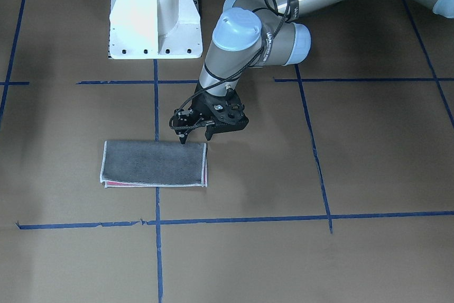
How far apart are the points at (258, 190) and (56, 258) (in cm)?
48.7
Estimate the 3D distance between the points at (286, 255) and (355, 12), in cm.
82.0
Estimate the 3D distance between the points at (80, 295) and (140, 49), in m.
0.665
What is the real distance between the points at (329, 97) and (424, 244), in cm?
43.9
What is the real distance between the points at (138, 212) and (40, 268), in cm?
23.9
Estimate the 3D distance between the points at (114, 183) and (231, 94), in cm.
34.6
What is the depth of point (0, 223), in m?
0.818
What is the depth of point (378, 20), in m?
1.128
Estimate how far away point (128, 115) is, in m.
0.949
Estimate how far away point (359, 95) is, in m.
1.010
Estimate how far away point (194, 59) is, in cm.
102.7
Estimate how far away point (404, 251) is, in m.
0.831
